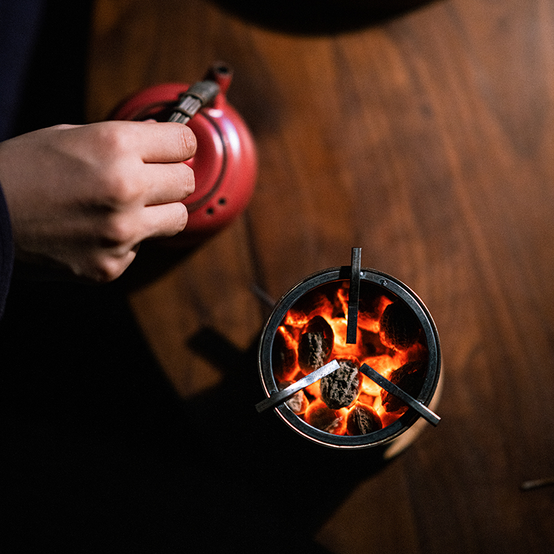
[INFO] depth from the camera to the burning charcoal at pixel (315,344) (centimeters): 42.2
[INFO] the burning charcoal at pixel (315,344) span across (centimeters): 2.0
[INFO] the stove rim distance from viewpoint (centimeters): 40.3
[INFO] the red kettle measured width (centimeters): 9.9
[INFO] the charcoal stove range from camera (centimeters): 44.5
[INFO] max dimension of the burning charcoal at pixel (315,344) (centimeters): 3.6
